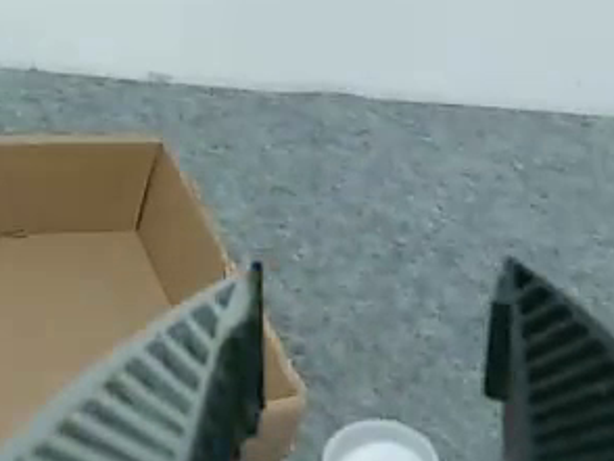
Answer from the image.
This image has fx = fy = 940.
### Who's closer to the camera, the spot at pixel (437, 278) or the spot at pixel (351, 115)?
the spot at pixel (437, 278)

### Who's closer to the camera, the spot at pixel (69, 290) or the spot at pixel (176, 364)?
the spot at pixel (176, 364)

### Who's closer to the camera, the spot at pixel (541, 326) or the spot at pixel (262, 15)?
the spot at pixel (541, 326)

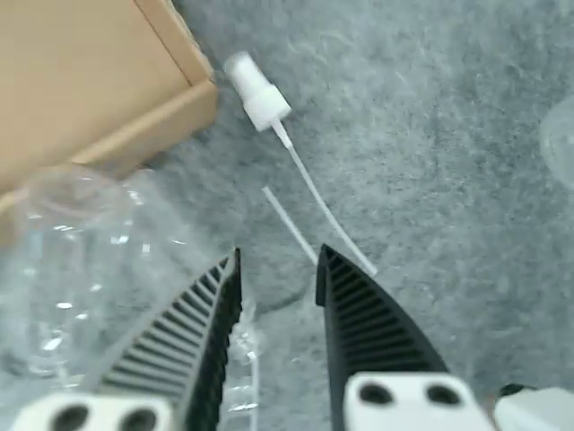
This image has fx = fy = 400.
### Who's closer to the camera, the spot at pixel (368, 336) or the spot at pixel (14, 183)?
the spot at pixel (368, 336)

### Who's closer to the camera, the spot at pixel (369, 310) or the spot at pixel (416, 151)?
the spot at pixel (369, 310)

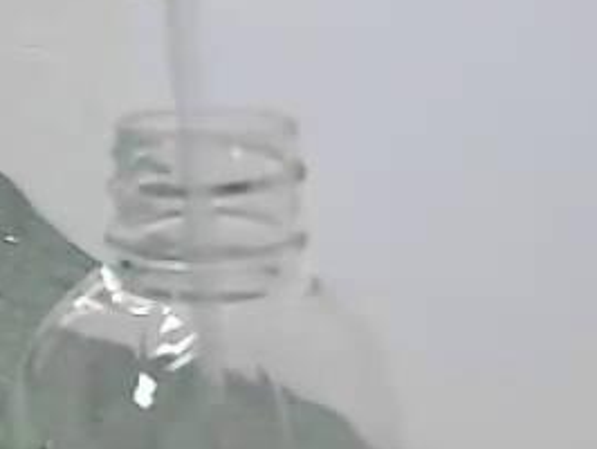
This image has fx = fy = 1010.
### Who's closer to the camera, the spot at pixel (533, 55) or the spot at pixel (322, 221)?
the spot at pixel (533, 55)

